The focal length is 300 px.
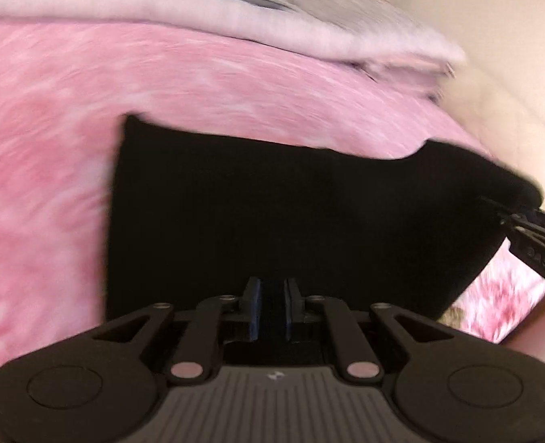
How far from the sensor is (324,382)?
0.188 feet

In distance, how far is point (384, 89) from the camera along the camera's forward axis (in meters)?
0.90

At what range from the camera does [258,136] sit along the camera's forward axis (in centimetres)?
39.8

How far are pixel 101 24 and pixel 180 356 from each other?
80.3 cm

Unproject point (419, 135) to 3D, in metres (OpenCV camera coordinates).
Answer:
(0.384, -0.222, 0.695)

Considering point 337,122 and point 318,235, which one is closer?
point 318,235

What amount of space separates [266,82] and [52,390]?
0.60m

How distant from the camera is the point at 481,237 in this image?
0.24m

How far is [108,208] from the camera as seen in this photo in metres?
0.22

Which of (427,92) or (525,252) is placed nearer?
(525,252)

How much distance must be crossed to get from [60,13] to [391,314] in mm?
886

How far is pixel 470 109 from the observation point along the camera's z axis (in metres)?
0.98

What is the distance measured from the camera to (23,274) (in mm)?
150

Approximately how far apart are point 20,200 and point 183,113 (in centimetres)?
24.9

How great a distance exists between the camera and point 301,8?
3.396 ft

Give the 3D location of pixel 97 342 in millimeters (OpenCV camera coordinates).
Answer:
(-45, 32, 64)

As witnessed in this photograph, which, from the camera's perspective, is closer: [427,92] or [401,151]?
[401,151]

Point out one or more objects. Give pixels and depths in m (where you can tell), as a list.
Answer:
- cream padded wall [523, 75]
- black garment [301, 212]: 0.281 m
- pink bed cover [39, 136]: 0.244 m
- folded lilac striped duvet [201, 15]: 0.626 m
